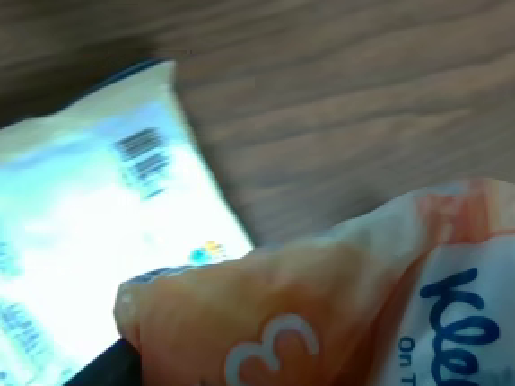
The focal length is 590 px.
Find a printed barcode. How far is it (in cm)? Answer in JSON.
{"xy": [142, 146], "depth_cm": 20.9}
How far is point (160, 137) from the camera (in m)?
0.213
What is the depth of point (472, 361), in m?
0.067
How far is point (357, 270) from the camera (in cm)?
7.4
